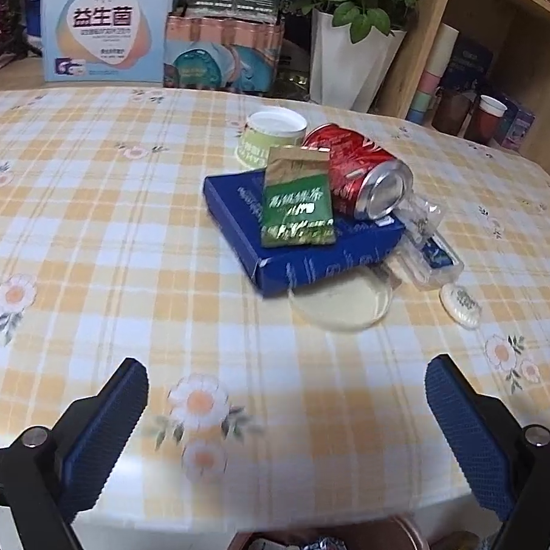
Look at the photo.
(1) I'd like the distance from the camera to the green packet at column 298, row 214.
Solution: 28.2 cm
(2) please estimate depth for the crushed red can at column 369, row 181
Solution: 28.9 cm
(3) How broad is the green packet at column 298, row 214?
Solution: 5.4 cm
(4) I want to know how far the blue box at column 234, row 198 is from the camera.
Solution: 31.1 cm
